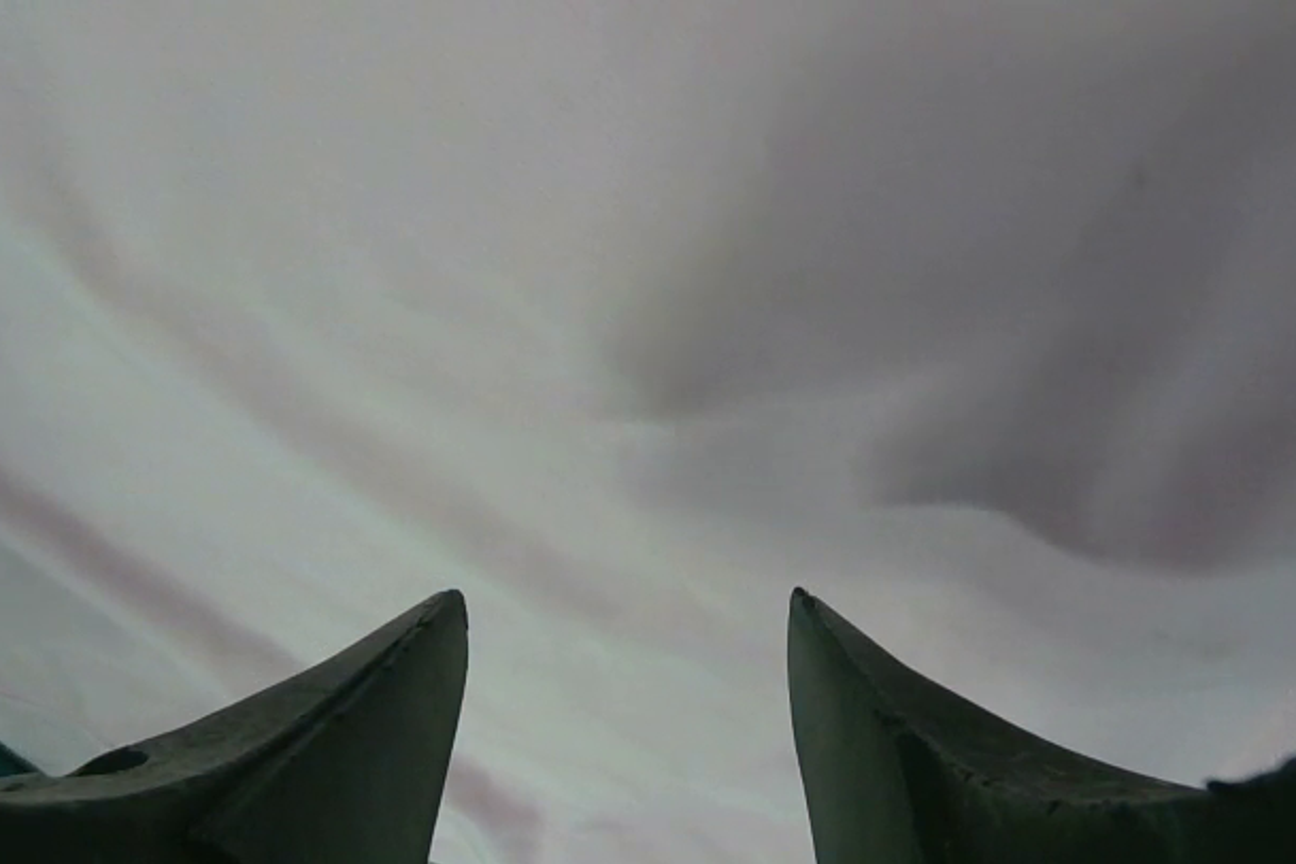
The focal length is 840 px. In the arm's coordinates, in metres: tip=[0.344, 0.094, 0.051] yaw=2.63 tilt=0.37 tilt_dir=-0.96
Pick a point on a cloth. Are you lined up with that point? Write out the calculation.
Cloth: pixel (624, 320)
Going straight down, the gripper lands at: (686, 487)
Gap right in the picture ~ -0.012 m
Gap up in the picture ~ 0.037 m
Picture right, in the arm's axes = (cos(yaw), sin(yaw)) = (cos(2.63), sin(2.63)) = (-0.872, 0.490)
Picture up, in the arm's axes = (-sin(yaw), cos(yaw)) = (-0.490, -0.872)
Move = gap right * picture right + gap up * picture up = -0.012 * (-0.872, 0.490) + 0.037 * (-0.490, -0.872) = (-0.008, -0.038) m
New position = tip + move = (0.344, 0.094) + (-0.008, -0.038) = (0.336, 0.056) m
Length of the move = sqrt((-0.008)**2 + (-0.038)**2) = 0.039 m
Lined up (within 0.02 m)? 0.039 >= 0.02, so no
